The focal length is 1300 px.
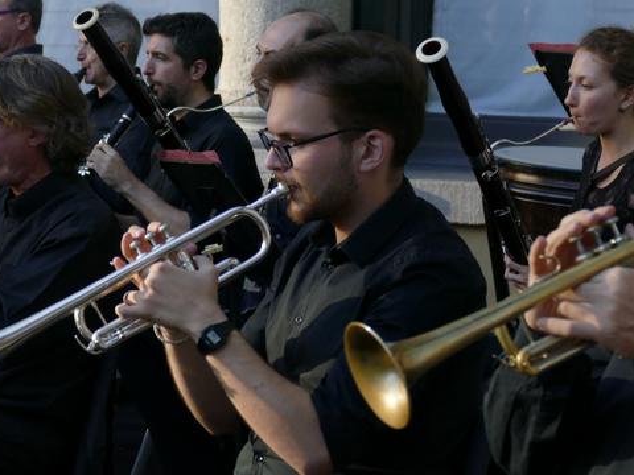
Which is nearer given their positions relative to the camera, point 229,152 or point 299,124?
point 299,124

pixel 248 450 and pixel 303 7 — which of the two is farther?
pixel 303 7

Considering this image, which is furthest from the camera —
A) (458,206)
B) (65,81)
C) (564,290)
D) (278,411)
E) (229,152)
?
(458,206)

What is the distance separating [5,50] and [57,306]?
11.6 feet

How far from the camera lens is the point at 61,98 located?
3557 mm

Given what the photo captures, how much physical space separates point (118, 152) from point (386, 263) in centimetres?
241

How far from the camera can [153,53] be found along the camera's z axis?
493 cm

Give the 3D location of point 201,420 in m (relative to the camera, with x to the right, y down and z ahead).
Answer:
(-0.25, 0.39, 2.77)

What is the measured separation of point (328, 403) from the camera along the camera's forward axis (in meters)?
2.33

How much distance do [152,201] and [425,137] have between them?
231 cm

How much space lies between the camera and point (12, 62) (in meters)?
3.53

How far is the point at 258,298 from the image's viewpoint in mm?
4056

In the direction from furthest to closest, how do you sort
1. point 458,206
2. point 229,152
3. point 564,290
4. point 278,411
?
point 458,206
point 229,152
point 278,411
point 564,290

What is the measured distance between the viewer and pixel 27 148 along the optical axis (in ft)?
11.5

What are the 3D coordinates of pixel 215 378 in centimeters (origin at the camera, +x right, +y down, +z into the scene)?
(-20, 29, 264)

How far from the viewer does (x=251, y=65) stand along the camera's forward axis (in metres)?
5.84

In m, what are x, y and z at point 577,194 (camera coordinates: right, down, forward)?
(0.79, -0.13, 3.96)

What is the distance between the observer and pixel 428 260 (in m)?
2.44

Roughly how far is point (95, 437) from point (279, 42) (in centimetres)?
175

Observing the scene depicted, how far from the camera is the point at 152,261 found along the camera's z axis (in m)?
2.60

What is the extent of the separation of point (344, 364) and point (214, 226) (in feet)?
1.67

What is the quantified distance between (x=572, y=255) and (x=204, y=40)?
320 centimetres
